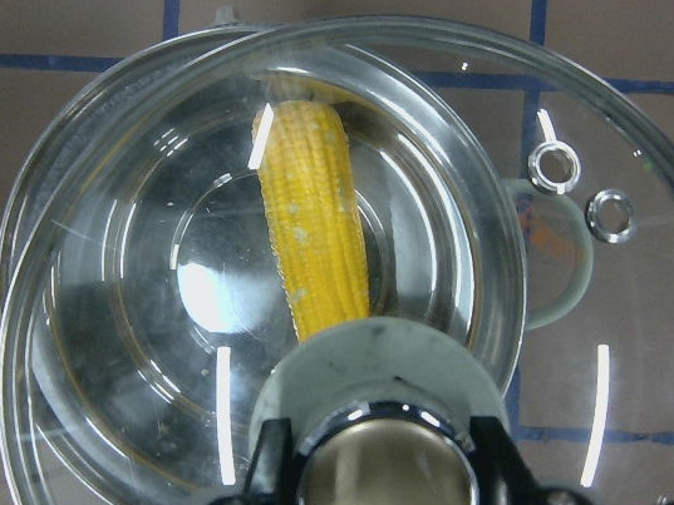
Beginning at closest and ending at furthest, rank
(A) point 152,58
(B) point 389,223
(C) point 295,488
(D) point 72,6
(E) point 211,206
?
(C) point 295,488, (A) point 152,58, (E) point 211,206, (B) point 389,223, (D) point 72,6

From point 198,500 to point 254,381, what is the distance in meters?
0.064

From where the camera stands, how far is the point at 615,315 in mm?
399

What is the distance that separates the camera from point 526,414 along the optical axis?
0.406 m

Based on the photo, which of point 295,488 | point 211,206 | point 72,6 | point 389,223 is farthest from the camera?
point 72,6

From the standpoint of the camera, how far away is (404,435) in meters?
0.133

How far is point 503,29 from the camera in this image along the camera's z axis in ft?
1.251

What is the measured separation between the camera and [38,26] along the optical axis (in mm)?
384

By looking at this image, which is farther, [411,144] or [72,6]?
[72,6]

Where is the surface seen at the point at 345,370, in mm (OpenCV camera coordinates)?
(2, 30, 150)

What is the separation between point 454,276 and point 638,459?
0.750ft

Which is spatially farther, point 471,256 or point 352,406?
point 471,256

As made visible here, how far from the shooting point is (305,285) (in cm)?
30.5

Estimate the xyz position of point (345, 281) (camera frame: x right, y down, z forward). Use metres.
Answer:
(0.005, 0.015, 0.306)

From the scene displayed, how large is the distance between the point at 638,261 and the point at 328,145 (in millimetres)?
238

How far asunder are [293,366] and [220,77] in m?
0.099

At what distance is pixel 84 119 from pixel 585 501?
0.796ft

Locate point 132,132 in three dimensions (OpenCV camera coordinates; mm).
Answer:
(-71, -42, 202)

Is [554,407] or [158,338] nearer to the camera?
[158,338]

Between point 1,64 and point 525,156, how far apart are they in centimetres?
35.5

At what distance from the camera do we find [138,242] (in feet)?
0.865

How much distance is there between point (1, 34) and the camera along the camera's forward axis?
384 millimetres

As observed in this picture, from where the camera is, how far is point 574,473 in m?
0.410
